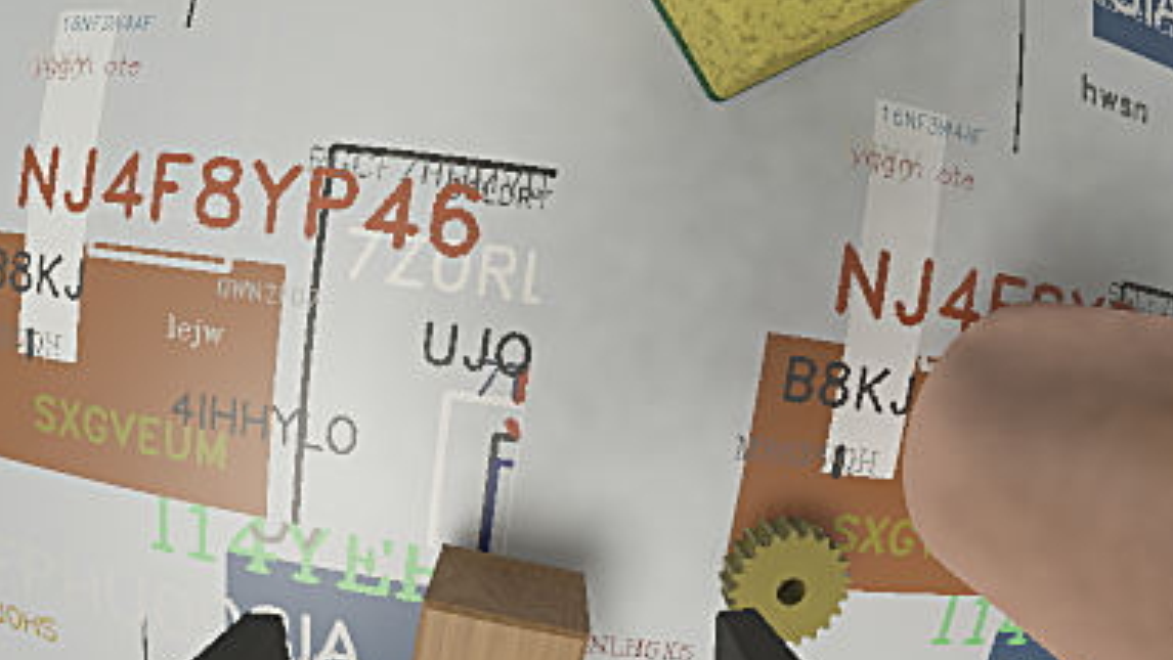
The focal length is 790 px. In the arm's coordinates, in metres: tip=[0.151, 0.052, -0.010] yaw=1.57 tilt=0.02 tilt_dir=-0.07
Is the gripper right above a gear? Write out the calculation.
Gear: pixel (781, 560)
Going straight down, the gripper lands at: (515, 510)
Error right in the picture ≈ 0.063 m
Error up in the picture ≈ -0.011 m
Picture right, in the arm's axes = (cos(yaw), sin(yaw)) = (cos(1.57), sin(1.57)) = (0.001, 1.000)
Picture up, in the arm's axes = (-sin(yaw), cos(yaw)) = (-1.000, 0.001)
Move = error right × picture right + error up × picture up = 0.063 × (0.001, 1.000) + (-0.011) × (-1.000, 0.001) = (0.011, 0.063) m
Target = tip + move = (0.151, 0.052) + (0.011, 0.063) = (0.162, 0.115) m
Distance to move = √(0.011² + 0.063²) = 0.064 m
Lined up (within 0.02 m)? 0.064 ≥ 0.02, so no
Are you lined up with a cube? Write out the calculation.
Cube: pixel (495, 655)
Going straight down, the gripper lands at: (515, 510)
Error right in the picture ≈ -0.004 m
Error up in the picture ≈ -0.021 m
Picture right, in the arm's axes = (cos(yaw), sin(yaw)) = (cos(1.57), sin(1.57)) = (0.001, 1.000)
Picture up, in the arm's axes = (-sin(yaw), cos(yaw)) = (-1.000, 0.001)
Move = error right × picture right + error up × picture up = -0.004 × (0.001, 1.000) + (-0.021) × (-1.000, 0.001) = (0.021, -0.004) m
Target = tip + move = (0.151, 0.052) + (0.021, -0.004) = (0.172, 0.048) m
Distance to move = √(0.021² + (-0.004)²) = 0.021 m
Lined up (within 0.02 m)? 0.021 ≥ 0.02, so no
